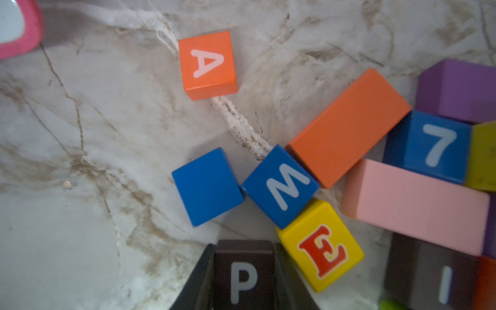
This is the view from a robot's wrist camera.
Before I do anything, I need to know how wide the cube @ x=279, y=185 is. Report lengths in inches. 1.2
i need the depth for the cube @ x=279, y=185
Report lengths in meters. 0.089
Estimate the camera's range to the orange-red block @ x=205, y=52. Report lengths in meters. 0.097
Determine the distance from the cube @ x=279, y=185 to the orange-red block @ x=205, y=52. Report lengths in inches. 3.1
